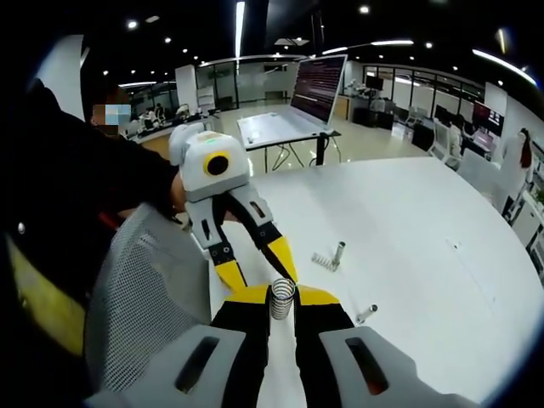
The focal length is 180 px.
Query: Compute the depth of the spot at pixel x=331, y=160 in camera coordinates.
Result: 2561 mm from the camera.
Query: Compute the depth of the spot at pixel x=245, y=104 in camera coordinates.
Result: 5275 mm from the camera.
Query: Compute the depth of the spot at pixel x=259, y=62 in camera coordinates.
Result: 4516 mm from the camera.
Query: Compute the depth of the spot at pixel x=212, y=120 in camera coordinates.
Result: 1751 mm from the camera.
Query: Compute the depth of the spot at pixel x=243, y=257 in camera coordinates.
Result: 341 mm from the camera.
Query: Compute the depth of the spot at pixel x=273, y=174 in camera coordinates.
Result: 590 mm from the camera.
